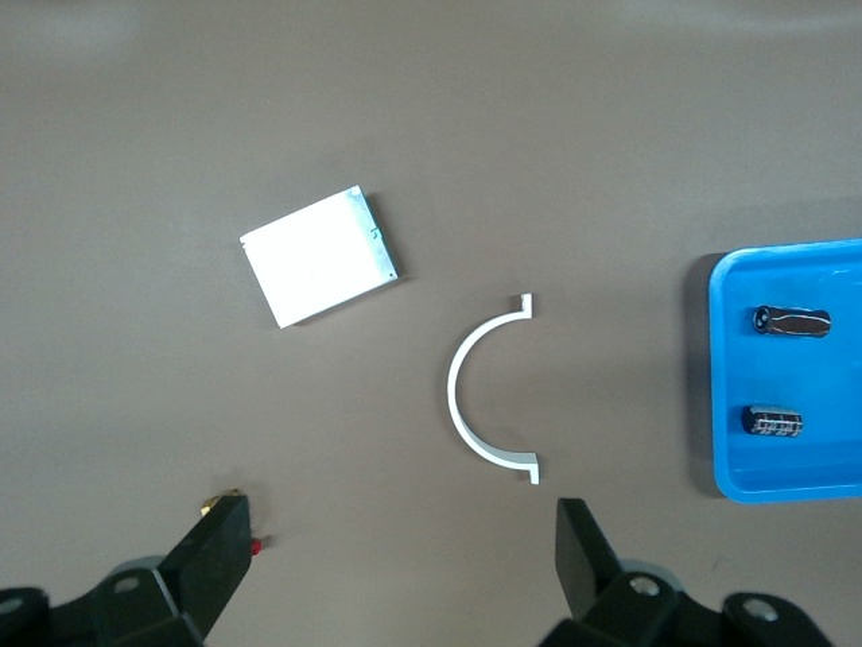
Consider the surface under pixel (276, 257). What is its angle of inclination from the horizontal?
1 deg
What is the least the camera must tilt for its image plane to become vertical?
85 deg
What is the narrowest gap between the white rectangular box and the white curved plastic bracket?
0.093 meters
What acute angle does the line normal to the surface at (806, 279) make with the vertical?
2 deg
